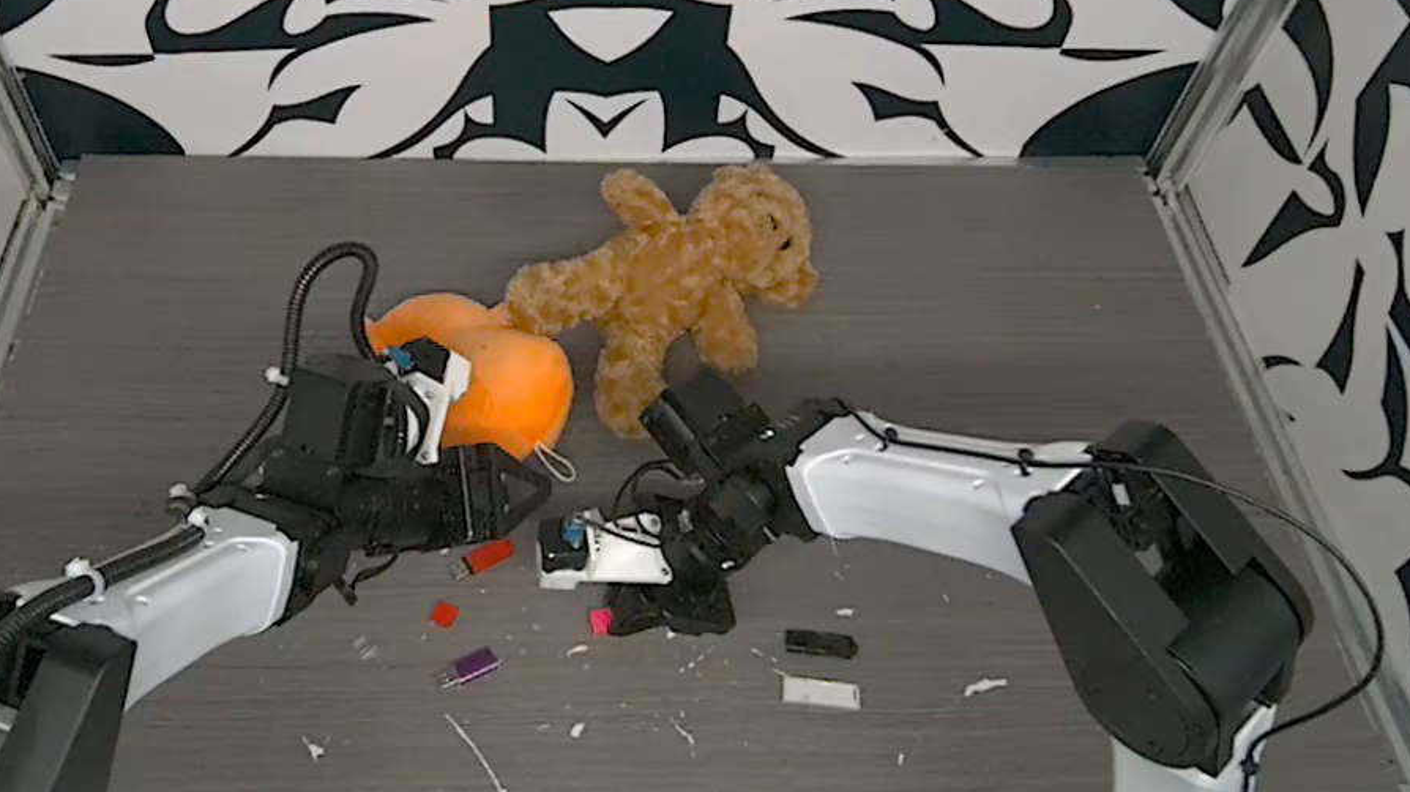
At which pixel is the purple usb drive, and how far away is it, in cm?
(473, 669), 89.8 cm
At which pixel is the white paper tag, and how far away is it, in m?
(824, 694), 0.884 m
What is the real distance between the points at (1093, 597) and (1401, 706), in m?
0.643
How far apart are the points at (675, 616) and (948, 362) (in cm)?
41.6
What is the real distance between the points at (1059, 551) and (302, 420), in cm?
42.6
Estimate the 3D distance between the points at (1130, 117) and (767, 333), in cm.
48.3
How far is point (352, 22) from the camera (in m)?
1.116
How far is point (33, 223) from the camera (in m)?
1.238
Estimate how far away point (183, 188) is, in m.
1.247
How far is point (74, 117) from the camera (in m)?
1.212
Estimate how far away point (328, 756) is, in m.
0.860
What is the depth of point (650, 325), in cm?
103.5
